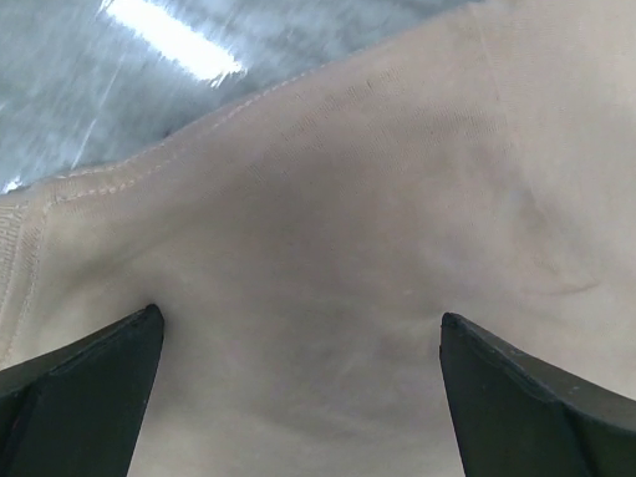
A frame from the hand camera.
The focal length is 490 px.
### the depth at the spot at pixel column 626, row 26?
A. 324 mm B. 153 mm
B. 153 mm

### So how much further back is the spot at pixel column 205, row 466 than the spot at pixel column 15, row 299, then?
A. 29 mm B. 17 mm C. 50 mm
A. 29 mm

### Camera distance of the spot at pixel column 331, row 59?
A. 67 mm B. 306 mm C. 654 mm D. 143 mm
D. 143 mm

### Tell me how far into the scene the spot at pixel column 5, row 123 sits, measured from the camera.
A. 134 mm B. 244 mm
A. 134 mm

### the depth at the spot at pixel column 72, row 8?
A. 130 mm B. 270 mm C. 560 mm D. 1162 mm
A. 130 mm

